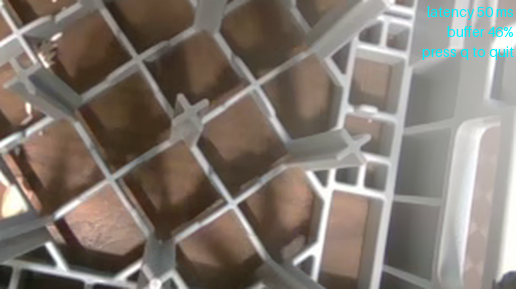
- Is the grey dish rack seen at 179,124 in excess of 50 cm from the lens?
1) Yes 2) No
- 2) No
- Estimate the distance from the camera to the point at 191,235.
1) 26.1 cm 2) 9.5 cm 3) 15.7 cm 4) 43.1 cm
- 1) 26.1 cm
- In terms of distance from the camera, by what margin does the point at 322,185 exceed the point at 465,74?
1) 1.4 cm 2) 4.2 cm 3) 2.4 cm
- 2) 4.2 cm
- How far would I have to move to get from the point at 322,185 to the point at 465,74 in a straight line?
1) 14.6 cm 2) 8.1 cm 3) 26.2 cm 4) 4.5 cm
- 2) 8.1 cm
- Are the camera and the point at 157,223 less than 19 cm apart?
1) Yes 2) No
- 2) No
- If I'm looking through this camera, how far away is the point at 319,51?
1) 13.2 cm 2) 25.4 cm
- 2) 25.4 cm
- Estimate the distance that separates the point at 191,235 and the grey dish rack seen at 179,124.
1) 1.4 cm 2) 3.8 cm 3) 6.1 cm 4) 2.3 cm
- 3) 6.1 cm
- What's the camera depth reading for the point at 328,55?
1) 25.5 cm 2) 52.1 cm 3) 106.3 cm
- 1) 25.5 cm
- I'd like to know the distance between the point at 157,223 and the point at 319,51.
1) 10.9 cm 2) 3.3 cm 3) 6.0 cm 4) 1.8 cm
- 1) 10.9 cm
